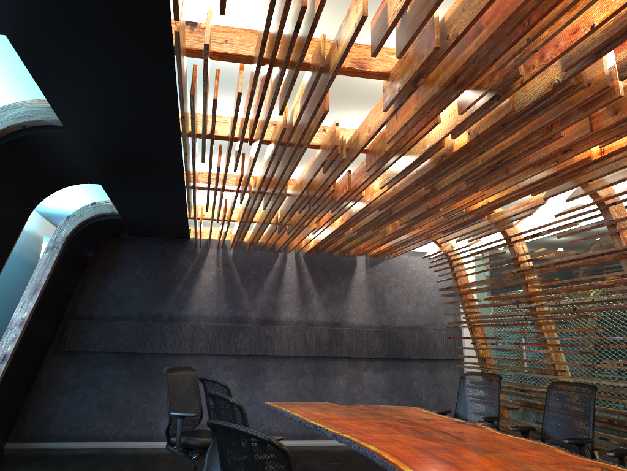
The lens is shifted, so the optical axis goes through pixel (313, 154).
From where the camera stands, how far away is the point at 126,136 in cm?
427

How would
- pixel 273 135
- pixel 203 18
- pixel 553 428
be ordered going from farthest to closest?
pixel 553 428 > pixel 273 135 > pixel 203 18

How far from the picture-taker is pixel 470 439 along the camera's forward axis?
433 cm

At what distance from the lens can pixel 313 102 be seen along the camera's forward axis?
3.47 m

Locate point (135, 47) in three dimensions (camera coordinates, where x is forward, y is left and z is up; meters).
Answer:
(2.95, 0.98, 0.59)

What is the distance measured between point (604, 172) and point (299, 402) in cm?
440

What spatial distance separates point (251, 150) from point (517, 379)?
19.8ft

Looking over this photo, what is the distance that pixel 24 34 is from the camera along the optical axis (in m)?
2.85

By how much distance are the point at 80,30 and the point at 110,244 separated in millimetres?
6519

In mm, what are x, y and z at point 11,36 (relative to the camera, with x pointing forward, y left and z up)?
(2873, 1617, 632)

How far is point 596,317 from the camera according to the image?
6581mm

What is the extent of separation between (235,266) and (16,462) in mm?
3826

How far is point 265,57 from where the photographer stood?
3120mm

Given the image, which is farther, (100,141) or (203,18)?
(100,141)

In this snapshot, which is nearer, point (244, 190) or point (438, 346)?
point (244, 190)

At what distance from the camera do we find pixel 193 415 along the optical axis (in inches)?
212

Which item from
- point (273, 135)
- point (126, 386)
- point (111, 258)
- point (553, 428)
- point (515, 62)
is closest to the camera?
point (515, 62)

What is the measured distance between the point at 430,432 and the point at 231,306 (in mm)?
4689

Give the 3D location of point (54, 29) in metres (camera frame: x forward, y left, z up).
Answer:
(2.80, 1.35, 0.65)

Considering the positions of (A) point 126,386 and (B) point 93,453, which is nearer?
(B) point 93,453

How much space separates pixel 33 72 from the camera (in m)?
3.27

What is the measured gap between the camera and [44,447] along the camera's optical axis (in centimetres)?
758

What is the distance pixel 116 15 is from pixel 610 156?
360cm
